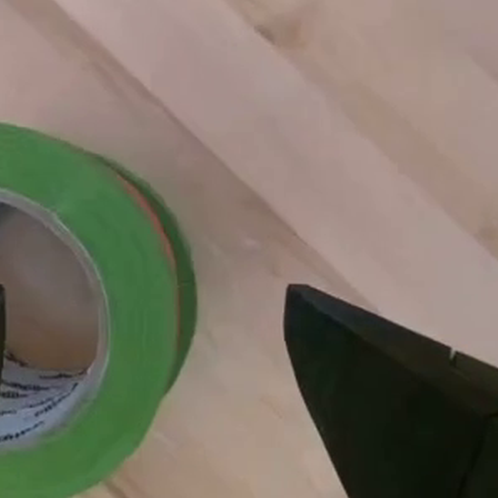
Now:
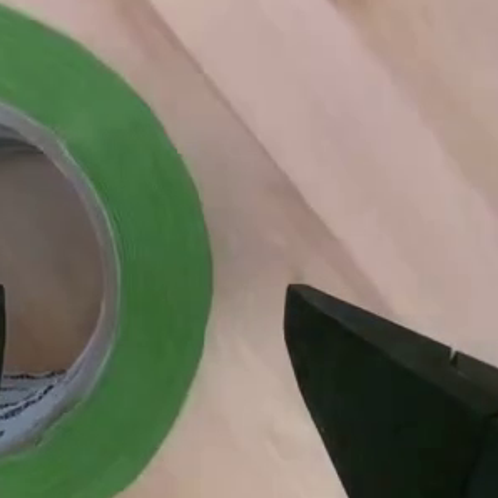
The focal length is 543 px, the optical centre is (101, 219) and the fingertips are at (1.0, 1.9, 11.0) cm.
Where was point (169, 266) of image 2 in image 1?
[141, 294]
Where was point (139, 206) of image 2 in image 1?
[114, 254]
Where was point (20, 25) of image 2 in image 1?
[12, 135]
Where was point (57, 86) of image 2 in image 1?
[44, 175]
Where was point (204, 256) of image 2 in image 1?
[170, 283]
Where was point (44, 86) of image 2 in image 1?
[34, 176]
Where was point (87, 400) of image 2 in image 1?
[97, 395]
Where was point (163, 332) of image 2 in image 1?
[142, 341]
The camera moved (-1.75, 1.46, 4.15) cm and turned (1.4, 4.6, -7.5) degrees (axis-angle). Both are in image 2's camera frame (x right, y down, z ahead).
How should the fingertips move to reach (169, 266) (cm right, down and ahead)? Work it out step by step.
Same point in image 1: (141, 294)
Lens distortion: small
Corrected for the turn = (141, 294) rotated by (-1.4, -4.6, 7.5) degrees = (87, 309)
Shift in x = 87 - 169 = -82 px
Pixels from centre = 87 - 101 = -14 px
Depth = (focal length * move right - pixels from centre * move ahead) / shift = (543 * (-1.75) - (-14) * 4.15) / (-82) = (-950.25 - (-58.1)) / (-82) = -892.15 / (-82) = 10.9 cm
Right of the camera = (x - centre x) * depth / focal length = (169 - 101) * 10.9 / 543 = 1.4 cm
Down from the camera = (y - centre y) * depth / focal length = (266 - 219) * 10.9 / 543 = 0.9 cm
Offset = (right, down, depth) - fingertips = (1.4, 0.9, 10.9) - (1.0, 1.9, 11.0) = (0.4, -1.0, -0.1) cm
Would the fingertips close on that exact spot? yes
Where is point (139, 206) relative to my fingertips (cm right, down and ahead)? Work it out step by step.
Same point in image 1: (114, 254)
Lens distortion: small
Corrected for the turn = (114, 254) rotated by (-1.4, -4.6, 7.5) degrees = (65, 266)
Shift in x = 65 - 139 = -74 px
Pixels from centre = 65 - 101 = -36 px
Depth = (focal length * move right - pixels from centre * move ahead) / shift = (543 * (-1.75) - (-36) * 4.15) / (-74) = (-950.25 - (-149.4)) / (-74) = -800.85 / (-74) = 10.8 cm
Right of the camera = (x - centre x) * depth / focal length = (139 - 101) * 10.8 / 543 = 0.8 cm
Down from the camera = (y - centre y) * depth / focal length = (206 - 219) * 10.8 / 543 = -0.3 cm
Offset = (right, down, depth) - fingertips = (0.8, -0.3, 10.8) - (1.0, 1.9, 11.0) = (-0.2, -2.2, -0.2) cm
Would the fingertips close on that exact spot? no
